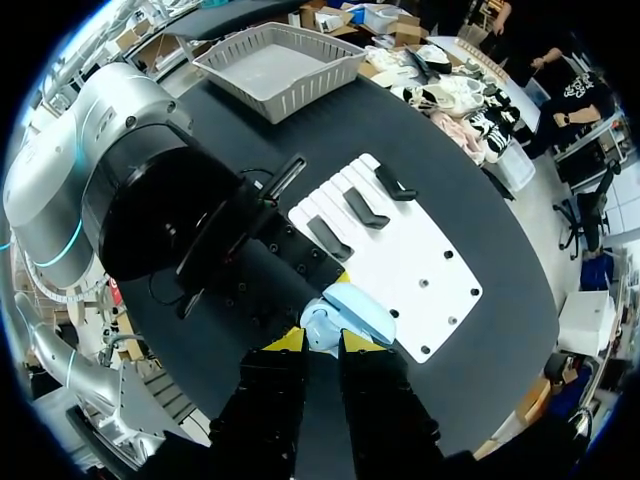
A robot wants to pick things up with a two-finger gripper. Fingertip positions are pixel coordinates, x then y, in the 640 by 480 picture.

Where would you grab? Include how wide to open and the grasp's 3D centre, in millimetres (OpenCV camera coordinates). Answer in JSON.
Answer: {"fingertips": [[350, 223], [373, 203]], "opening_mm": 43, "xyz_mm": [51, -52, 281]}

